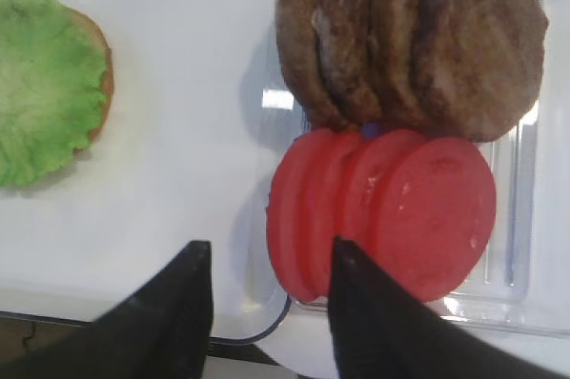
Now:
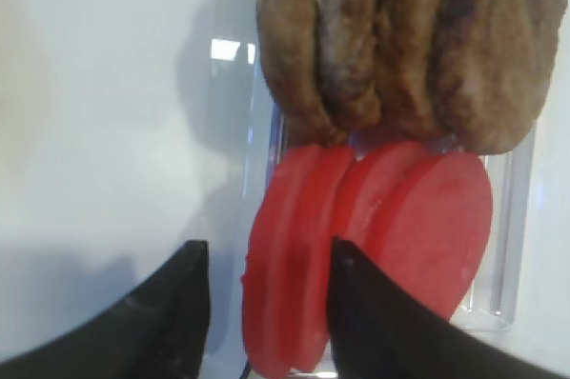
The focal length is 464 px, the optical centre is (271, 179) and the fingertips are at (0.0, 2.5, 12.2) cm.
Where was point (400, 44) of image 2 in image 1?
[385, 55]
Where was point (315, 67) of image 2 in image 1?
[319, 71]
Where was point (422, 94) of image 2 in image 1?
[407, 90]
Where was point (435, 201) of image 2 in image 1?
[430, 175]
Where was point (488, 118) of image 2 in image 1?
[464, 107]
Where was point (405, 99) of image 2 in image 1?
[395, 95]
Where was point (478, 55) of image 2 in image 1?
[445, 60]
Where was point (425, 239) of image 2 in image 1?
[425, 206]
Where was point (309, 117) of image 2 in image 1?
[320, 109]
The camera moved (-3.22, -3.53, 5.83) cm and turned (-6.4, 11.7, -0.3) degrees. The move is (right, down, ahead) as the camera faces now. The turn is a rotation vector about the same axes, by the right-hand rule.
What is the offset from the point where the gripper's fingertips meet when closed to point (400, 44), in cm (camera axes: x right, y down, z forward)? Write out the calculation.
In image 1: (385, 55)
Lens distortion: small
Without the rotation = (385, 55) rotated by (6.4, -11.7, 0.3) degrees = (291, 2)
Shift in x = 291 - 400 = -109 px
Pixels from centre = 291 - 271 = 20 px
Depth = (focal length × move right - pixels from centre × move ahead) / shift = (464 × (-3.22) - 20 × 5.83) / (-109) = (-1494.08 - 116.6) / (-109) = -1610.68 / (-109) = 14.8 cm
Right of the camera = (x - centre x) × depth / focal length = (400 - 271) × 14.8 / 464 = 4.1 cm
Down from the camera = (y - centre y) × depth / focal length = (44 - 179) × 14.8 / 464 = -4.3 cm
From the fingertips = (right, down, depth) - fingertips = (4.1, -4.3, 14.8) - (0.0, 2.5, 12.2) = (4.1, -6.8, 2.6) cm
Between the fingers? no
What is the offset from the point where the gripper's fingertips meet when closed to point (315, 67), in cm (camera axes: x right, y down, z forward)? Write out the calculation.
In image 1: (319, 71)
Lens distortion: small
Without the rotation = (319, 71) rotated by (6.4, -11.7, 0.3) degrees = (225, 15)
Shift in x = 225 - 315 = -90 px
Pixels from centre = 225 - 271 = -46 px
Depth = (focal length × move right - pixels from centre × move ahead) / shift = (464 × (-3.22) - (-46) × 5.83) / (-90) = (-1494.08 - (-268.18)) / (-90) = -1225.9 / (-90) = 13.6 cm
Right of the camera = (x - centre x) × depth / focal length = (315 - 271) × 13.6 / 464 = 1.3 cm
Down from the camera = (y - centre y) × depth / focal length = (67 - 179) × 13.6 / 464 = -3.3 cm
From the fingertips = (right, down, depth) - fingertips = (1.3, -3.3, 13.6) - (0.0, 2.5, 12.2) = (1.3, -5.8, 1.4) cm
Between the fingers? no
